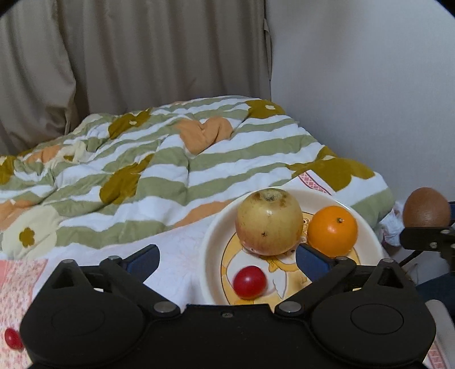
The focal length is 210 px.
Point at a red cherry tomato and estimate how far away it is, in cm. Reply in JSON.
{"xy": [249, 282], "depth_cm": 18.5}
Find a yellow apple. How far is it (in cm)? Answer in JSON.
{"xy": [269, 221], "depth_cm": 19.5}
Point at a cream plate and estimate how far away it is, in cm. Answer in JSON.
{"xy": [212, 241], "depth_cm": 21.6}
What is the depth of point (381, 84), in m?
0.495
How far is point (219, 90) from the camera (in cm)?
122.3
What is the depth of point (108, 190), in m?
0.562
